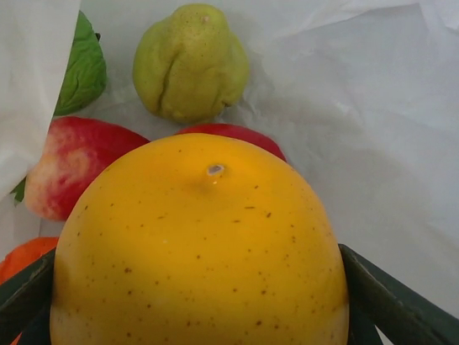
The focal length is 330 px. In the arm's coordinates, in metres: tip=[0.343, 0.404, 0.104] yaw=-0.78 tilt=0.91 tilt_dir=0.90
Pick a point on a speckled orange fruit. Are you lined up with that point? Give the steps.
Speckled orange fruit: at (198, 252)
Where the gripper would land, going straight down: (200, 263)
Offset right in the picture ~ 0.004 m
Offset up in the picture ~ -0.001 m
Picture right, in the arm's axes = (cos(yaw), sin(yaw)) = (cos(-0.78), sin(-0.78)) = (0.711, -0.703)
Picture up, in the arm's axes = (-sin(yaw), cos(yaw)) = (0.703, 0.711)
Move = offset right * picture right + offset up * picture up = 0.004 * (0.711, -0.703) + (-0.001) * (0.703, 0.711) = (0.002, -0.004) m
Goal = tip + move = (0.343, 0.404) + (0.002, -0.004) = (0.345, 0.400) m
Distance to move = sqrt(0.002**2 + (-0.004)**2) = 0.004 m
Lined up (within 0.02 m)? 0.004 < 0.02, so yes
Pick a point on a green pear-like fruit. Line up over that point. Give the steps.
Green pear-like fruit: at (190, 63)
Where the gripper would land, going straight down: (200, 263)
Offset right in the picture ~ -0.009 m
Offset up in the picture ~ 0.105 m
Picture right, in the arm's axes = (cos(yaw), sin(yaw)) = (cos(-0.78), sin(-0.78)) = (0.711, -0.703)
Picture up, in the arm's axes = (-sin(yaw), cos(yaw)) = (0.703, 0.711)
Move = offset right * picture right + offset up * picture up = -0.009 * (0.711, -0.703) + 0.105 * (0.703, 0.711) = (0.067, 0.081) m
Goal = tip + move = (0.343, 0.404) + (0.067, 0.081) = (0.410, 0.485) m
Distance to move = sqrt(0.067**2 + 0.081**2) = 0.105 m
Already lined up (within 0.02 m)? 0.105 >= 0.02, so no
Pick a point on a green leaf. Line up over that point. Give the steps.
Green leaf: at (85, 67)
Where the gripper would land, going straight down: (200, 263)
Offset right in the picture ~ -0.075 m
Offset up in the picture ~ 0.117 m
Picture right, in the arm's axes = (cos(yaw), sin(yaw)) = (cos(-0.78), sin(-0.78)) = (0.711, -0.703)
Picture up, in the arm's axes = (-sin(yaw), cos(yaw)) = (0.703, 0.711)
Move = offset right * picture right + offset up * picture up = -0.075 * (0.711, -0.703) + 0.117 * (0.703, 0.711) = (0.029, 0.136) m
Goal = tip + move = (0.343, 0.404) + (0.029, 0.136) = (0.372, 0.540) m
Distance to move = sqrt(0.029**2 + 0.136**2) = 0.139 m
Already lined up (within 0.02 m)? 0.139 >= 0.02, so no
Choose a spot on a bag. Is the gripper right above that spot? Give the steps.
Bag: at (358, 42)
Where the gripper would land, going straight down: (200, 263)
Offset right in the picture ~ 0.101 m
Offset up in the picture ~ 0.153 m
Picture right, in the arm's axes = (cos(yaw), sin(yaw)) = (cos(-0.78), sin(-0.78)) = (0.711, -0.703)
Picture up, in the arm's axes = (-sin(yaw), cos(yaw)) = (0.703, 0.711)
Move = offset right * picture right + offset up * picture up = 0.101 * (0.711, -0.703) + 0.153 * (0.703, 0.711) = (0.179, 0.038) m
Goal = tip + move = (0.343, 0.404) + (0.179, 0.038) = (0.522, 0.442) m
Distance to move = sqrt(0.179**2 + 0.038**2) = 0.183 m
Lined up (within 0.02 m)? 0.183 >= 0.02, so no
